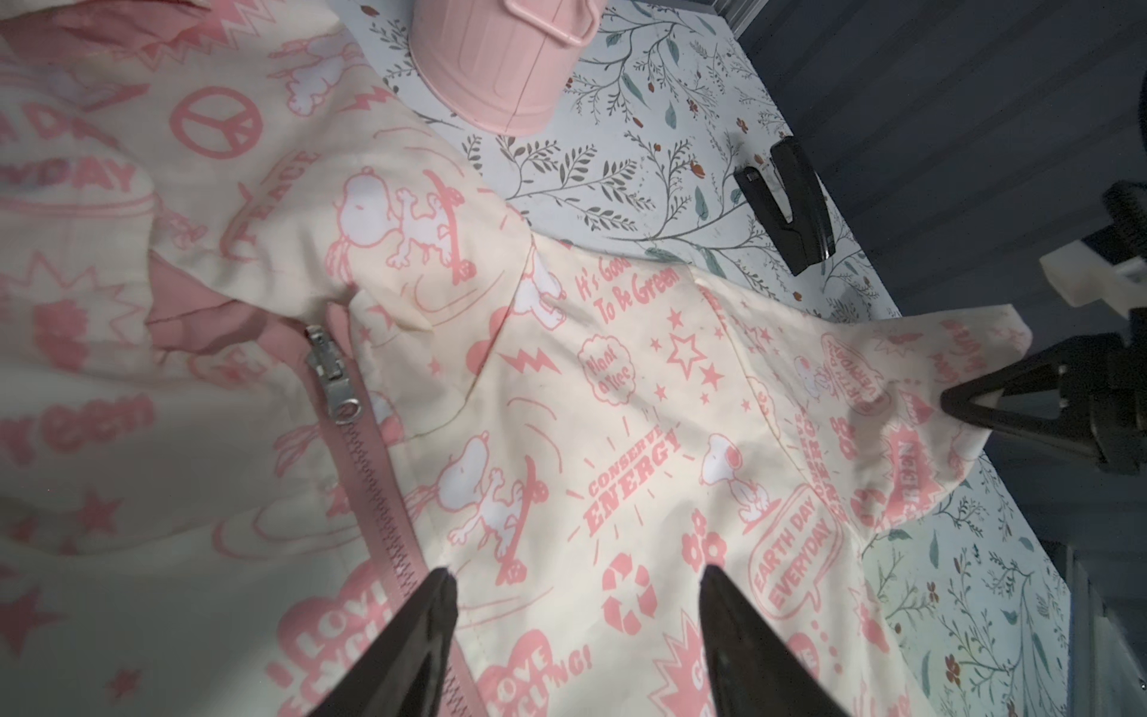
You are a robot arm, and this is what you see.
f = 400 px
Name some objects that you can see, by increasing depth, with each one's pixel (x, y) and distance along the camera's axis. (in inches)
- pink bucket: [504, 67]; 8.1 in
- black stapler: [806, 240]; 13.4 in

